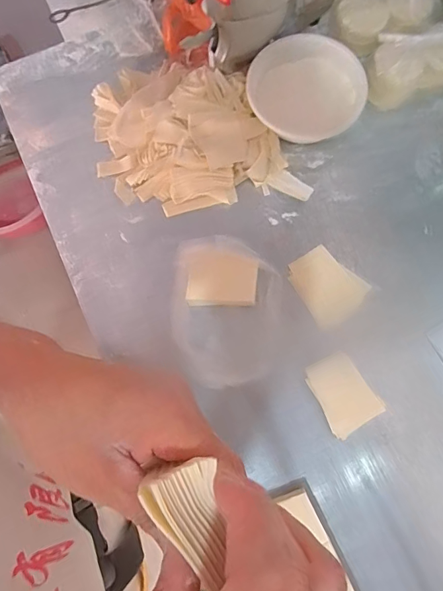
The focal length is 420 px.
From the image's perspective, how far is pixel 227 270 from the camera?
63.8 centimetres

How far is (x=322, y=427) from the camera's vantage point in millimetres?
635

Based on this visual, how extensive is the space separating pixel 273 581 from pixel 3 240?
1.718m

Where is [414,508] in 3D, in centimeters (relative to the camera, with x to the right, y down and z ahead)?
(28.3, 31.3, 61.3)

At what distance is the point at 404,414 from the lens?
0.627m

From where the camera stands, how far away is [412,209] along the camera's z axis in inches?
28.02

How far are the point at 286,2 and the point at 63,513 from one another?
29.77 inches

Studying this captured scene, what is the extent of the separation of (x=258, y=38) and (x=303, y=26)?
0.123 metres

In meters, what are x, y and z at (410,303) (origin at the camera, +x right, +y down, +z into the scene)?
(0.300, 0.012, 0.661)

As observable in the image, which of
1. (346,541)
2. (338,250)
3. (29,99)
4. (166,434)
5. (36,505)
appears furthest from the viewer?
(29,99)

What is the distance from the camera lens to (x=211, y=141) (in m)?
0.700

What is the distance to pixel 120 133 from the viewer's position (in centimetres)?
73.3

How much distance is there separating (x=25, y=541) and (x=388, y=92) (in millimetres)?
813

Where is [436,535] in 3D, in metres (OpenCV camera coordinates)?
(0.311, 0.348, 0.604)

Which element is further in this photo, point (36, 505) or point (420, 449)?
point (420, 449)

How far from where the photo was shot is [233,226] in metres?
0.709

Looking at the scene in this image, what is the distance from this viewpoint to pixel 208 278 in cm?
64.2

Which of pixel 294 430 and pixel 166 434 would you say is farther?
pixel 294 430

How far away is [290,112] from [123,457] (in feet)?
2.155

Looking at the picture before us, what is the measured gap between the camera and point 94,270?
0.690 m

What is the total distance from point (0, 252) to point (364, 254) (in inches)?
56.23

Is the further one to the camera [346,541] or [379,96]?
[379,96]

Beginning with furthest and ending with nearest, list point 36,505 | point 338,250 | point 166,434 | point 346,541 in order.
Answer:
1. point 338,250
2. point 346,541
3. point 36,505
4. point 166,434
